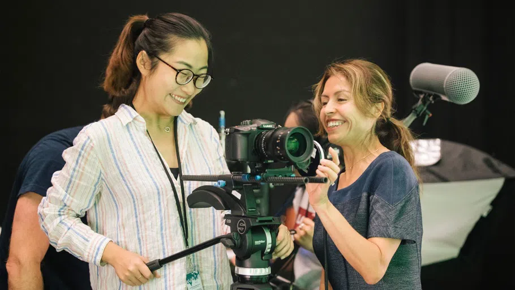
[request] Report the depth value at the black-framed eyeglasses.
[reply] The camera is 2.03 m from the black-framed eyeglasses.
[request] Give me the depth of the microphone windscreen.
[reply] Looks like 2.39 m.
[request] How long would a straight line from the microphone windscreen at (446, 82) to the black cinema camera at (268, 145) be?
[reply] I get 0.83 m.
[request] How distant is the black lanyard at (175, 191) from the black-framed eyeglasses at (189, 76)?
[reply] Just about 0.29 m.
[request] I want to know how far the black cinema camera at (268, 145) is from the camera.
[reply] Maybe 1.77 m.
